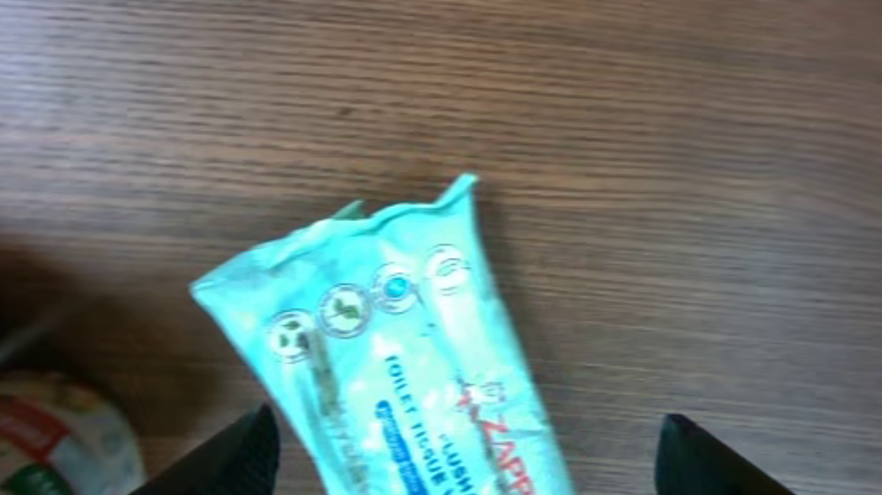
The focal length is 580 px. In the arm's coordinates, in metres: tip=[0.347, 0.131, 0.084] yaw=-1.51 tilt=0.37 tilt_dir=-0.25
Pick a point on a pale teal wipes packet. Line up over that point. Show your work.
Pale teal wipes packet: pixel (357, 309)
Where the gripper would land: (437, 332)
Gap right in the image ≈ -0.023 m
Gap up in the image ≈ 0.007 m
Image right, in the arm's axes = (cos(yaw), sin(yaw)) = (cos(-1.51), sin(-1.51)) = (0.061, -0.998)
Image up, in the arm's axes = (-sin(yaw), cos(yaw)) = (0.998, 0.061)
Move = gap right × image right + gap up × image up = -0.023 × (0.061, -0.998) + 0.007 × (0.998, 0.061) = (0.006, 0.023) m
Target = tip + move = (0.347, 0.131) + (0.006, 0.023) = (0.353, 0.154) m
Length of the move = √(0.006² + 0.023²) = 0.024 m
Lined up to begin with (within 0.02 m)? 0.024 ≥ 0.02, so no
